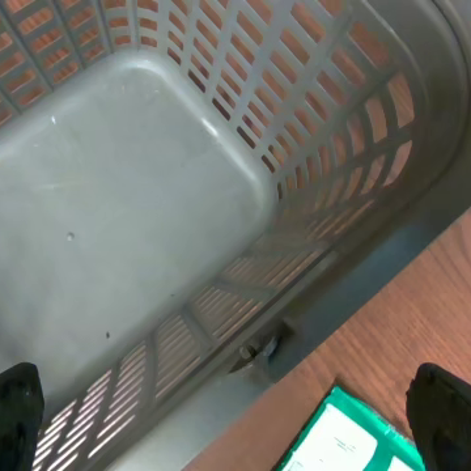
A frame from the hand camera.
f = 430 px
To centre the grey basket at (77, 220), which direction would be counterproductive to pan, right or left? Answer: right
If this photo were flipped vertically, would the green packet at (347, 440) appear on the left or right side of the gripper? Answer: right
